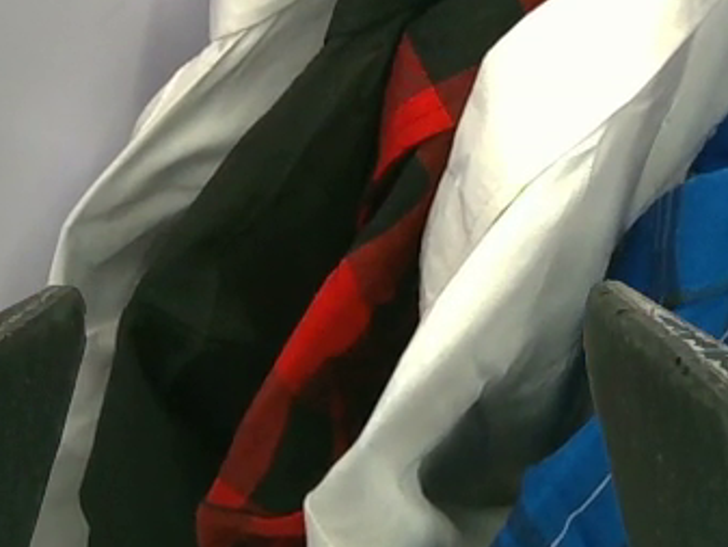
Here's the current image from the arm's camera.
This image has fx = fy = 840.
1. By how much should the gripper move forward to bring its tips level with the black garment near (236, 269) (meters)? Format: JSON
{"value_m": 0.083}
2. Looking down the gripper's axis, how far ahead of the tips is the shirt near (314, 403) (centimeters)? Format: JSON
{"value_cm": 5.1}
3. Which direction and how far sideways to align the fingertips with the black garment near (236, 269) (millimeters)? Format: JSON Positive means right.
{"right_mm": -40}
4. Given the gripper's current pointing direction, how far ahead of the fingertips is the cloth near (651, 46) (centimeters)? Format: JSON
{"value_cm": 11.5}
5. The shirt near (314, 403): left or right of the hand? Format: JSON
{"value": "left"}
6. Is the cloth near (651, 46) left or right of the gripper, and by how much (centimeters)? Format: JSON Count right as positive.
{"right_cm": 9.1}
